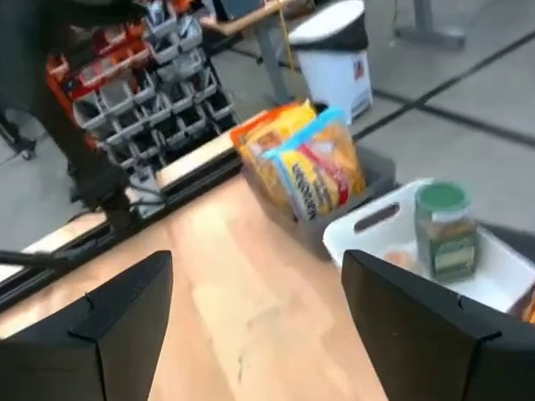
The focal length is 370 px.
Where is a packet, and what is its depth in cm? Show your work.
Location: (316, 165)
Edge pixels: (282, 184), (353, 148)
Size in the image = √((353 - 282)² + (184 - 148)²) = 80 px
True size ≈ 10.5 cm
Distance from the camera = focal length × true size / size in the image = 370 × 10.5 / 80 = 48.6 cm
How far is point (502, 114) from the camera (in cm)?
182.1
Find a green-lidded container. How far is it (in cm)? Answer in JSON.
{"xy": [445, 223], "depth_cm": 32.9}
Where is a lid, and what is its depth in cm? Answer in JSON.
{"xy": [443, 199], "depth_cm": 33.4}
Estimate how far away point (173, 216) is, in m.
0.704
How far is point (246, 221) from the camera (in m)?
0.603
